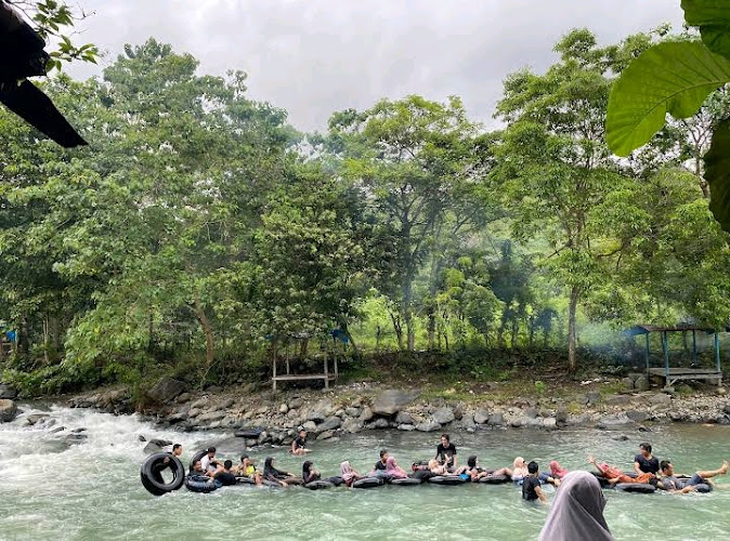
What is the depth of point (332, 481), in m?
9.203
